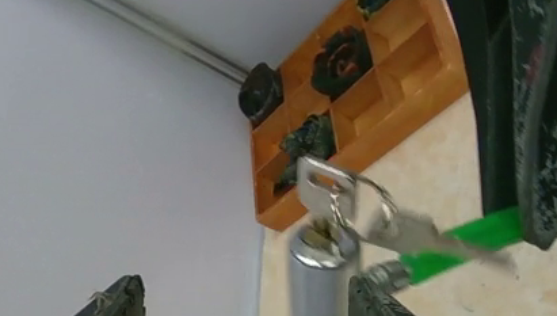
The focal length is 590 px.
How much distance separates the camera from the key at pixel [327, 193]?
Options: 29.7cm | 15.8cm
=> 15.8cm
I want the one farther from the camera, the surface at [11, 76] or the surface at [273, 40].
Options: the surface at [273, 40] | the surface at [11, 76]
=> the surface at [273, 40]
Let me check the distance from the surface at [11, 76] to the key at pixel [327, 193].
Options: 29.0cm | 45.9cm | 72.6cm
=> 72.6cm
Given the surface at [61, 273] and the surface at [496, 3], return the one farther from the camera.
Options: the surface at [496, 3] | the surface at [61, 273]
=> the surface at [61, 273]
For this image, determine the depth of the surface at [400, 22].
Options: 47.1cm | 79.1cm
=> 79.1cm
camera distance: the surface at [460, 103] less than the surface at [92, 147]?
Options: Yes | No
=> Yes
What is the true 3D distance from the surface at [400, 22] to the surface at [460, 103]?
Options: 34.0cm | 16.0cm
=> 16.0cm
